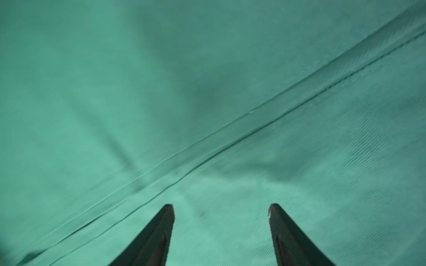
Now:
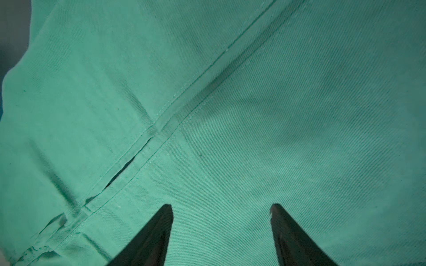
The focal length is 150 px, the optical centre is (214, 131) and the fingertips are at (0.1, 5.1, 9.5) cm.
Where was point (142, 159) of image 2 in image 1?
[121, 213]
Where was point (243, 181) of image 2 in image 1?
[249, 240]
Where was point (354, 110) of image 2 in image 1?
[372, 185]
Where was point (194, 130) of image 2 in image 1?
[197, 188]
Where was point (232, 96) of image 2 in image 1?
[249, 158]
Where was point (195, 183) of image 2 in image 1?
[191, 241]
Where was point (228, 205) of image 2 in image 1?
[228, 263]
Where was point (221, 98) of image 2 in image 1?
[235, 158]
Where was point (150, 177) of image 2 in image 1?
[132, 233]
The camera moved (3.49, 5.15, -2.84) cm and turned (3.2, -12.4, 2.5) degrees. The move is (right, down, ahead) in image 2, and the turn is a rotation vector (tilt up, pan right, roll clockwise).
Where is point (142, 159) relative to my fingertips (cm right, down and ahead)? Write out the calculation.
Same point in image 1: (121, 213)
Lens distortion: small
Corrected for the turn = (121, 213) rotated by (-3.2, 12.4, -2.5) degrees = (163, 218)
Parallax in y = 218 − 159 = 59 px
Pixels from centre = 218 − 131 = 87 px
Depth = (focal length × move down − pixels from centre × move ahead) / parallax = (150 × 5.15 − 87 × (-2.84)) / 59 = (772.5 − (-247.08)) / 59 = 1019.58 / 59 = 17.3 cm
Right of the camera ≈ -8.3 cm
Down from the camera ≈ 3.0 cm
Offset = (right, down, depth) − fingertips = (-8.3, 3.0, 17.3) − (0.1, 5.1, 9.5) = (-8.4, -2.1, 7.8) cm
Between the fingers? no
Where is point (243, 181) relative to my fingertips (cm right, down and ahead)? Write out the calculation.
Same point in image 1: (249, 240)
Lens distortion: small
Corrected for the turn = (249, 240) rotated by (-3.2, 12.4, -2.5) degrees = (294, 261)
Parallax in y = 261 − 181 = 80 px
Pixels from centre = 261 − 131 = 130 px
Depth = (focal length × move down − pixels from centre × move ahead) / parallax = (150 × 5.15 − 130 × (-2.84)) / 80 = (772.5 − (-369.2)) / 80 = 1141.7 / 80 = 14.3 cm
Right of the camera ≈ 2.7 cm
Down from the camera ≈ 4.5 cm
Offset = (right, down, depth) − fingertips = (2.7, 4.5, 14.3) − (0.1, 5.1, 9.5) = (2.6, -0.6, 4.8) cm
Between the fingers? no
